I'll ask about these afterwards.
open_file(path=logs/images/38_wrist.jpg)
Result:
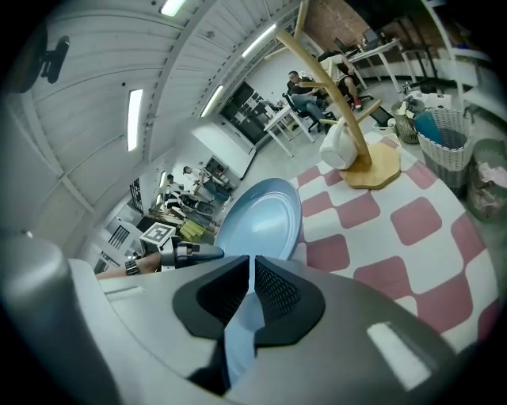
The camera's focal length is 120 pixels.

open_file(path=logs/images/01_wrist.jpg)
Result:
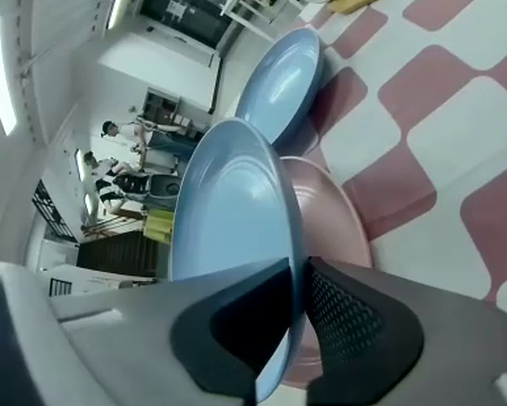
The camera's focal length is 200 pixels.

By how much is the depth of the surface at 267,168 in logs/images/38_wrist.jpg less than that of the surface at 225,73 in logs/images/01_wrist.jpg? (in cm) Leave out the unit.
85
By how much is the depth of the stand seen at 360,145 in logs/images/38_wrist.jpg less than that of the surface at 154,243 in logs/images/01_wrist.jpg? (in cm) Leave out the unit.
491
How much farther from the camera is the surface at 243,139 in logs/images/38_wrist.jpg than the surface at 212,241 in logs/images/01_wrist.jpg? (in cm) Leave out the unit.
493
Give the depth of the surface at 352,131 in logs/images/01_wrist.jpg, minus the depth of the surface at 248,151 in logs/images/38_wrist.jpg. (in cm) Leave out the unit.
-478
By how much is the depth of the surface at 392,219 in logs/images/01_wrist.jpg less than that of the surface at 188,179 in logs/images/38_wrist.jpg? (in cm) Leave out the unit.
426
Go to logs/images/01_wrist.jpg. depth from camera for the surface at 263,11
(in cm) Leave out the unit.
274
